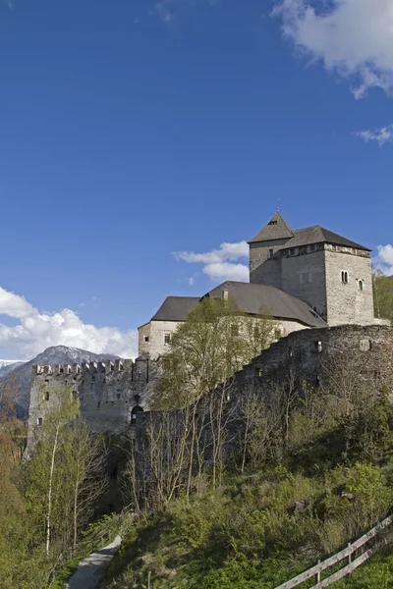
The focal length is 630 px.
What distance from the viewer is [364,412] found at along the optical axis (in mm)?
20859

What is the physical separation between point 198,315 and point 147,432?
43.8ft

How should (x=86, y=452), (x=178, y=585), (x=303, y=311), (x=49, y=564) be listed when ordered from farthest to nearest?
(x=303, y=311)
(x=86, y=452)
(x=49, y=564)
(x=178, y=585)

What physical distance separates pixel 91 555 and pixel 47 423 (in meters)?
11.6

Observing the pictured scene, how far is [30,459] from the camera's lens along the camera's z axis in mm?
40219

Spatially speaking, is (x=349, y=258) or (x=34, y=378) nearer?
(x=34, y=378)

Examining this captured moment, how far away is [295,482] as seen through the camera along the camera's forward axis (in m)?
18.8

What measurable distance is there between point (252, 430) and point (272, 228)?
42.7m

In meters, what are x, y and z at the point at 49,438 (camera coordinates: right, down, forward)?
(-8.60, 8.43, 37.09)

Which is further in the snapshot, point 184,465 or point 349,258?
point 349,258

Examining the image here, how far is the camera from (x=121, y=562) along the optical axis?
2100 cm

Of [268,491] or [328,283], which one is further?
[328,283]

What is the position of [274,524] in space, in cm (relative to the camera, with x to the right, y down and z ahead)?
(200, 589, 1619)

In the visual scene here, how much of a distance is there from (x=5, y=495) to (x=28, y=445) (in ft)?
57.9

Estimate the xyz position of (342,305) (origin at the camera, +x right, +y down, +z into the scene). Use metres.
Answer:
(13.17, 1.02, 57.19)

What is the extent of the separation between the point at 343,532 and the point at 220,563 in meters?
3.51

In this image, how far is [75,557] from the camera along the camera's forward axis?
88.4 feet

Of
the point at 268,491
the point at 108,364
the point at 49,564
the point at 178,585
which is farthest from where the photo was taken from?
the point at 108,364

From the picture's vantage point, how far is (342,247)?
193 feet

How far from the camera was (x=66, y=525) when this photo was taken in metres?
28.9

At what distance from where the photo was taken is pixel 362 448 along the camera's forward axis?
20.0 metres

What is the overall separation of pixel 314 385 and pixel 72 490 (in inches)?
521

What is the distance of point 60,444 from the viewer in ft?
115
